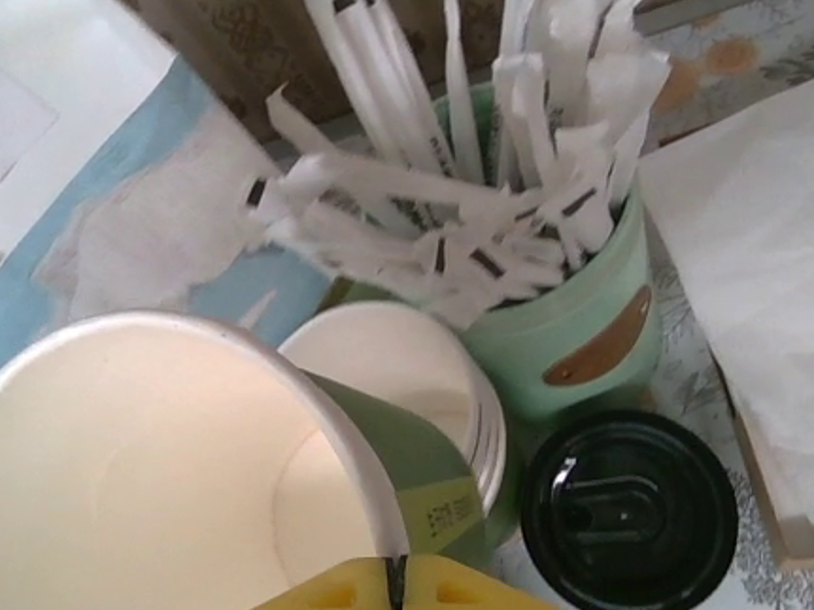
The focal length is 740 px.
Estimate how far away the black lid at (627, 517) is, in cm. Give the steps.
Physical size ≈ 9.1 cm
Endpoints: (522, 517), (737, 517)
Apparent size = 737 - 522 = 215 px
Distance = focal length * physical size / apparent size = 740 * 9.1 / 215 = 31.3 cm
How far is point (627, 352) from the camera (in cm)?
32.3
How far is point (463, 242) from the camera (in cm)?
19.6
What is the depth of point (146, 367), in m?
0.130
